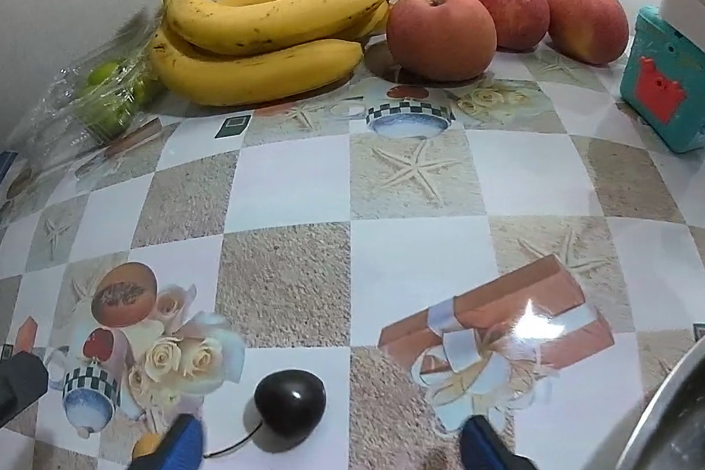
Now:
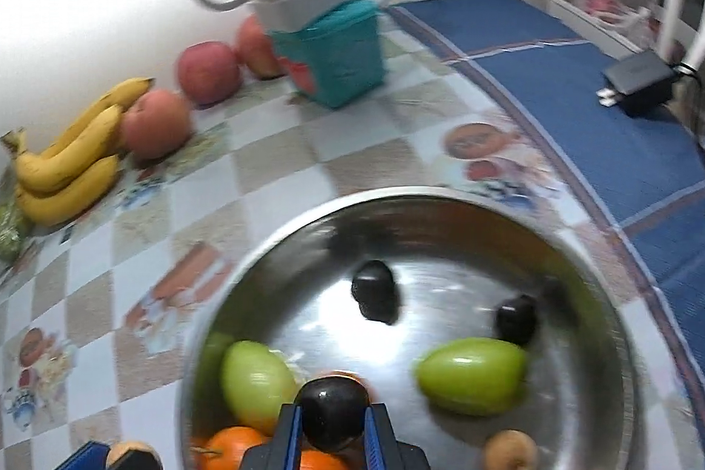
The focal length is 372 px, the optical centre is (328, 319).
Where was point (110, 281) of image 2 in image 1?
[342, 243]
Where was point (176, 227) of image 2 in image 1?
[493, 208]
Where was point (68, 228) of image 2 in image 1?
[235, 117]
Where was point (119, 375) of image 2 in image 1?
[358, 441]
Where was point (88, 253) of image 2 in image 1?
[285, 171]
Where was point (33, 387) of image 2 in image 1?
[116, 370]
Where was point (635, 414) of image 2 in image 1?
out of view
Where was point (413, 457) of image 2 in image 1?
on the gripper
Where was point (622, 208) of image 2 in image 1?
out of view
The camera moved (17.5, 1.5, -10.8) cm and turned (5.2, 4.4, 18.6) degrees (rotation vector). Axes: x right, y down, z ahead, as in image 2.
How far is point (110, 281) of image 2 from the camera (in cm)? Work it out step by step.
Match in image 1: (342, 243)
Lens distortion: too large to triangulate
Depth ~ 28.2 cm
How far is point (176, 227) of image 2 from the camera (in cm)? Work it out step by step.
Match in image 1: (493, 208)
Lens distortion: too large to triangulate
Depth ~ 28.1 cm
